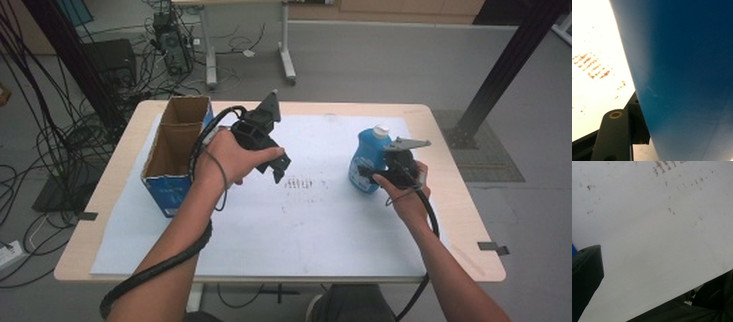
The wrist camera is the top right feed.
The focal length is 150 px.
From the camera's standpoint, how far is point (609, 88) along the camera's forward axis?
0.666 feet

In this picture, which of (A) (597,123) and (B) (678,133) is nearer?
(B) (678,133)

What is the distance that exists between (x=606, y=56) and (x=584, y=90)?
2.47 inches

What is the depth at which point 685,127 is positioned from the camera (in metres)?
0.059

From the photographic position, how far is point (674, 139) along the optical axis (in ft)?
0.228

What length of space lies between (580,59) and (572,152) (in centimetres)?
20.0

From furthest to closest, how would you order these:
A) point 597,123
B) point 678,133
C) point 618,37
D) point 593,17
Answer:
1. point 593,17
2. point 618,37
3. point 597,123
4. point 678,133

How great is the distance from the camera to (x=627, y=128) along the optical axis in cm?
6.7

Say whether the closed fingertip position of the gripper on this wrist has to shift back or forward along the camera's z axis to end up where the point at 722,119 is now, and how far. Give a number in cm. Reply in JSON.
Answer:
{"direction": "back", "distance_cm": 5.8}

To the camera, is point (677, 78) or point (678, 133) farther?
point (678, 133)

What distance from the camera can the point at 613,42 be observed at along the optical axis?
0.853ft

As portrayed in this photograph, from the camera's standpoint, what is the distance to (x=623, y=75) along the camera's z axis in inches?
8.41

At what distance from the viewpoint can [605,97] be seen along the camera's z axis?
0.195 m

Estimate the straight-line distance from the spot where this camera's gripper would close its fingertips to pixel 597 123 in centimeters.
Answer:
11.9

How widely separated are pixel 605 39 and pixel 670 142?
235 millimetres

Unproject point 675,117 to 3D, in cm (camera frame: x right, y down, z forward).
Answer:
(0.9, 1.4, 5.6)

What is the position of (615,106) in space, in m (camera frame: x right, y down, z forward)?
(-0.043, 0.032, 0.185)

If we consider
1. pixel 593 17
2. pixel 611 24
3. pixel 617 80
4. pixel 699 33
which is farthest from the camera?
pixel 593 17

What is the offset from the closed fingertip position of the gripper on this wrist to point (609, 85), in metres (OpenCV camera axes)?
(-0.084, 0.000, 0.097)

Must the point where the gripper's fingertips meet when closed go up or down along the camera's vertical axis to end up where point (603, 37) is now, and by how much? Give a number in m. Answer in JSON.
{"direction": "up", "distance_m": 0.082}

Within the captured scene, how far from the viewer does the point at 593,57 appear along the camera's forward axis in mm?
242

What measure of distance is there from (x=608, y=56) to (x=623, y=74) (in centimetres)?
4.9

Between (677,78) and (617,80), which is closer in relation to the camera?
(677,78)

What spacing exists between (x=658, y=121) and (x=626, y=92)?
0.447 ft

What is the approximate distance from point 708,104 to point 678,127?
2.0 cm

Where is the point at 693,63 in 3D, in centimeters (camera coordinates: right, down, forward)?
(1.1, -0.4, 3.8)

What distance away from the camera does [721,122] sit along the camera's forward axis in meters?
0.053
